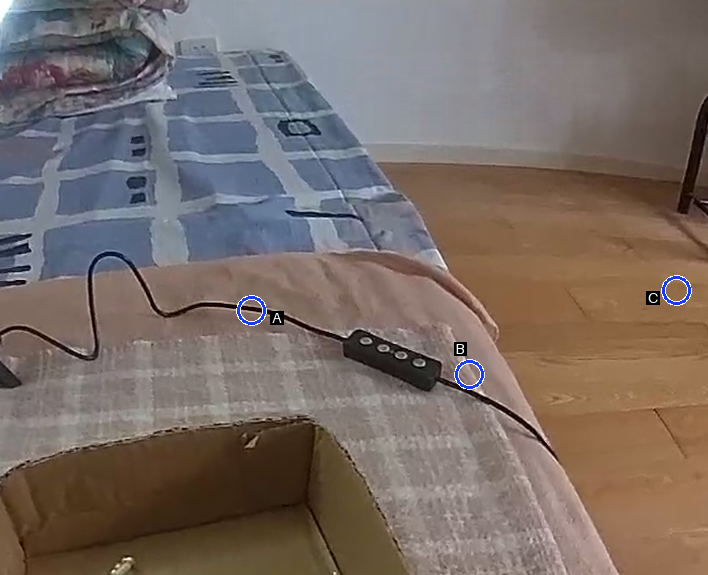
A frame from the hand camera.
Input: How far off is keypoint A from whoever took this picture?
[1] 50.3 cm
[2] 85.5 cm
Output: 1
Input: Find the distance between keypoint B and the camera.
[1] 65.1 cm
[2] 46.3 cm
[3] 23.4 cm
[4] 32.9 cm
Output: 2
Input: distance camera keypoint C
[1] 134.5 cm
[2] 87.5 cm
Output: 1
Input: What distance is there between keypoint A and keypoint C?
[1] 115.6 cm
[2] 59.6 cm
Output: 1
